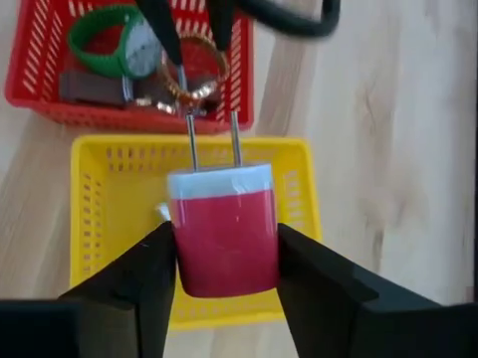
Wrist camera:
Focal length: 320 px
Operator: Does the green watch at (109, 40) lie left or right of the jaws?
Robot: To bring the tool in line with the green watch at (109, 40), nudge it left.
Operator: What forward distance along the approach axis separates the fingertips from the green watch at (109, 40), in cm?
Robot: Depth-wise, along the approach, the green watch at (109, 40) lies in front of the fingers by 18.5 centimetres.
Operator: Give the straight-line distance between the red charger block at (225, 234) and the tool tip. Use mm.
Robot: The red charger block at (225, 234) sits 24 millimetres from the gripper's fingertips.
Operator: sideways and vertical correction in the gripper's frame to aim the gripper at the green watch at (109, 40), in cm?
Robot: The alignment correction needed for the green watch at (109, 40) in the tool frame is 7.8 centimetres left and 7.1 centimetres up.
